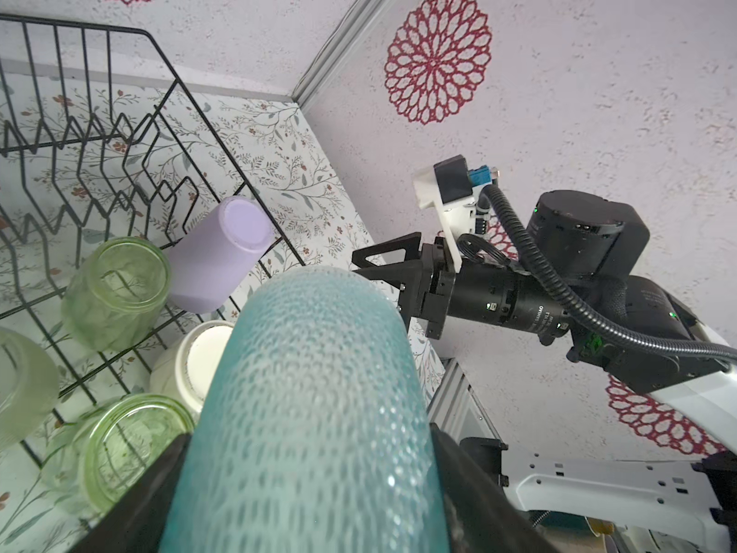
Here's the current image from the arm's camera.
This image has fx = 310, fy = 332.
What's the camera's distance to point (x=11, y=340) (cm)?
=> 14.3 centimeters
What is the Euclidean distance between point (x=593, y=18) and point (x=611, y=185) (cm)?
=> 24.3 centimeters
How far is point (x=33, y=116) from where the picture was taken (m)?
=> 0.298 meters
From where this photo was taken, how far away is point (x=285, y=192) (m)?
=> 0.582 meters
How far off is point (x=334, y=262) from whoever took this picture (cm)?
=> 61.5 centimeters
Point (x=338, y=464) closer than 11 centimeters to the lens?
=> yep
